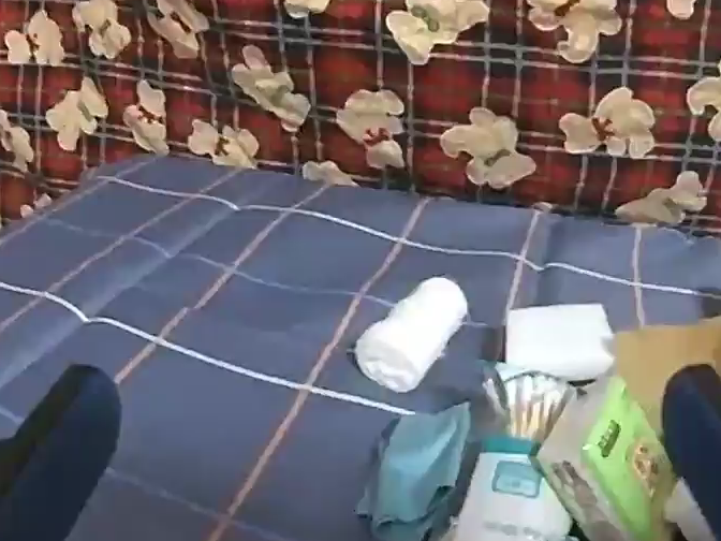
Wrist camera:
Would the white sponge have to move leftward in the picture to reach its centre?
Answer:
yes
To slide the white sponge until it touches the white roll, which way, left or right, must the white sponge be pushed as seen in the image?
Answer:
left
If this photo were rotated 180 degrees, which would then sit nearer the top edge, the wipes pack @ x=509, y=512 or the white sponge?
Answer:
the wipes pack
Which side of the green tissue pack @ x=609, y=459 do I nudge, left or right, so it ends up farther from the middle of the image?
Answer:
left
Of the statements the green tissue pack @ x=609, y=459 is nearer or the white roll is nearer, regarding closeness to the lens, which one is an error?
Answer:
the white roll is nearer
